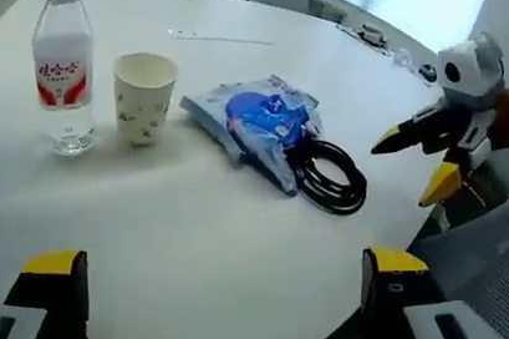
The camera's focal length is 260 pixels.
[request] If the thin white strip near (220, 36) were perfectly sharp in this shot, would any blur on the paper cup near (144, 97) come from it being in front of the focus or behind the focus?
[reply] In front of the focus
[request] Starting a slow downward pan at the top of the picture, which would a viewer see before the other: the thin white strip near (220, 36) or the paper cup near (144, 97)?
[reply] The thin white strip
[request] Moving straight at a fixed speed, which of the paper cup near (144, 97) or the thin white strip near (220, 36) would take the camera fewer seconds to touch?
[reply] The paper cup
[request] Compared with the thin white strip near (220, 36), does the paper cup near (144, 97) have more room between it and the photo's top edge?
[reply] Yes
